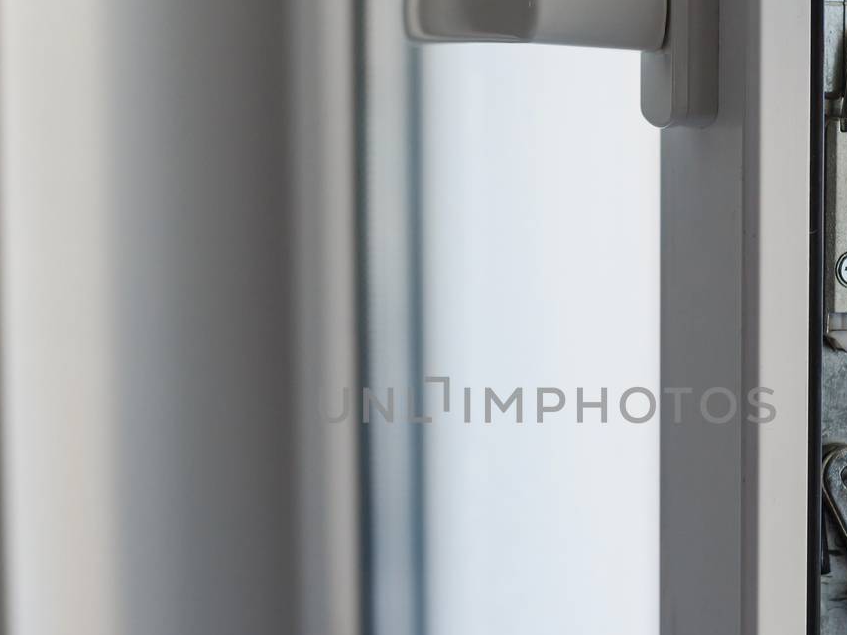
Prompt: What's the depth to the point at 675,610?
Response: 483 mm

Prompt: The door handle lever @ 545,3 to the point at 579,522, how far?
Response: 272 mm

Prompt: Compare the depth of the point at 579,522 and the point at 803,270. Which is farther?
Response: The point at 579,522

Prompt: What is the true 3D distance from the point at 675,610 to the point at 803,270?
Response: 120 mm

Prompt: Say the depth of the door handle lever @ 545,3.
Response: 425 mm

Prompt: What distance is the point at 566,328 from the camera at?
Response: 634 mm

